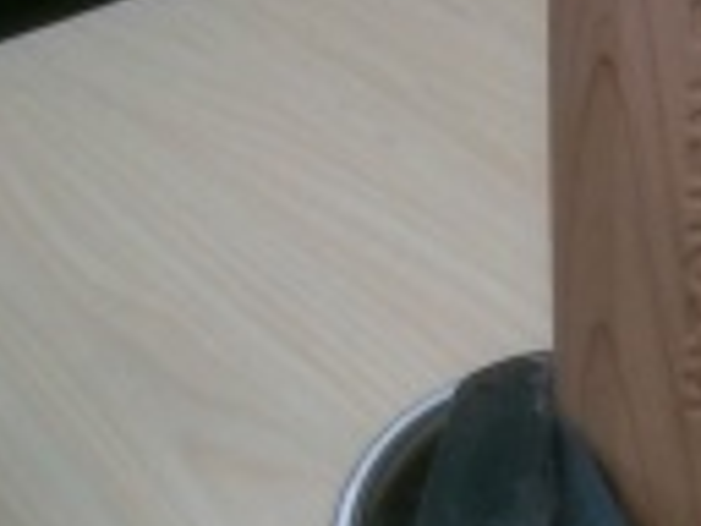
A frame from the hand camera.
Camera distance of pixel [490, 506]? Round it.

8 cm

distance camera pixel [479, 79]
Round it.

53 cm

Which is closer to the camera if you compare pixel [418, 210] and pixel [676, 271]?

pixel [676, 271]

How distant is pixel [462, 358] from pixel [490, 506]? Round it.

32 cm

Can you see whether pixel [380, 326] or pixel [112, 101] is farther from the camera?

pixel [112, 101]

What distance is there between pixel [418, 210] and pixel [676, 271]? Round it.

38 cm

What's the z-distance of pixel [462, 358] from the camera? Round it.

40 cm

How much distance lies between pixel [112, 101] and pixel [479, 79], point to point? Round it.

16 cm

